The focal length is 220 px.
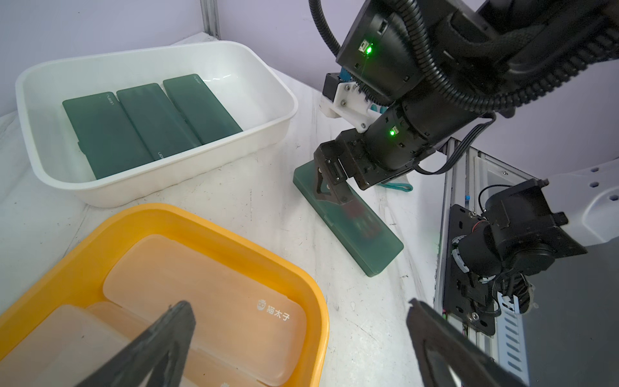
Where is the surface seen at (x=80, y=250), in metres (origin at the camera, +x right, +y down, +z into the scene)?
(-0.210, 0.053, 0.203)

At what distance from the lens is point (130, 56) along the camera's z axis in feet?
1.221

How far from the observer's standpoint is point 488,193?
1.543 ft

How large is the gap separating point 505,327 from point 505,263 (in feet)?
0.382

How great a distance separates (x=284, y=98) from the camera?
0.415m

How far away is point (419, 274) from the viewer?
0.339 metres

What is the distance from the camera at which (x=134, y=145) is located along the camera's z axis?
325 mm

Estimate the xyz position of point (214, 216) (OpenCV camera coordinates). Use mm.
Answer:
(-134, 36, 323)

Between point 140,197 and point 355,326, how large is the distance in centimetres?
33.8

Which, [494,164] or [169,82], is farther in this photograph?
[494,164]

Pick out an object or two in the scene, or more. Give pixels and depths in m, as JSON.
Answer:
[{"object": "frosted cases", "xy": [200, 284], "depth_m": 0.243}, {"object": "white tub", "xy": [187, 171], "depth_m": 0.321}, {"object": "yellow tray", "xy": [193, 227], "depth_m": 0.244}]

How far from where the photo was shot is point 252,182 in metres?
0.369

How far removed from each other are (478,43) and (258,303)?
11.11 inches

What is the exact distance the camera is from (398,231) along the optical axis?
1.229 feet

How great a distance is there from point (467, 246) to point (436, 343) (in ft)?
1.079

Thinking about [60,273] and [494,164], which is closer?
[60,273]

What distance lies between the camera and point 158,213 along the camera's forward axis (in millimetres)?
241

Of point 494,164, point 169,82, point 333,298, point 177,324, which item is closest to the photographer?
point 177,324
